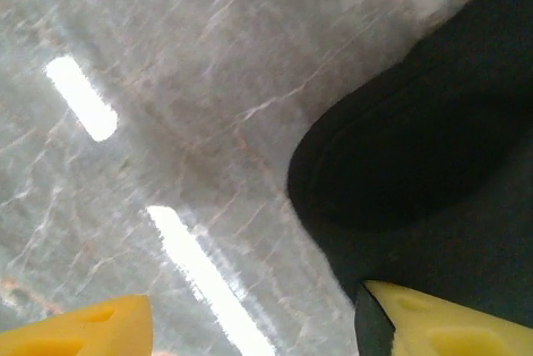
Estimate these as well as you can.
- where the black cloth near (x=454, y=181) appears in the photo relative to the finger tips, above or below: Above
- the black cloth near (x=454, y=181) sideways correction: Right by 1.8 in
